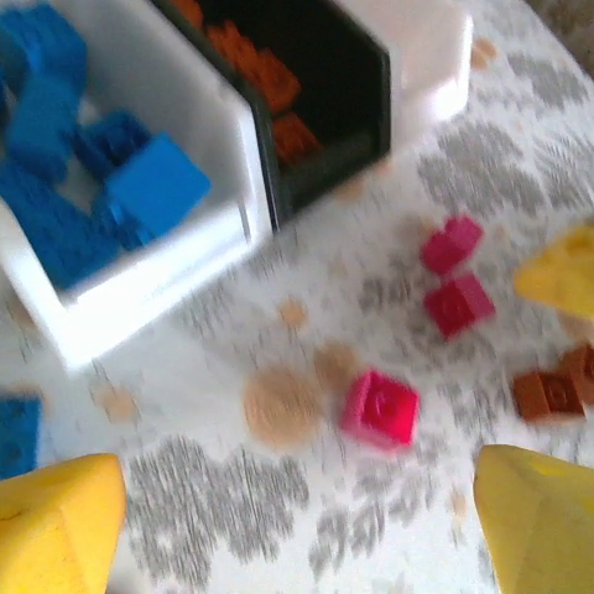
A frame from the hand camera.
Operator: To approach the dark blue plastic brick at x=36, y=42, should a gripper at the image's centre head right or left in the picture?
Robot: left
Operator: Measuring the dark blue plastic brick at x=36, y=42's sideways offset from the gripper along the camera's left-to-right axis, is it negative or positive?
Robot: negative
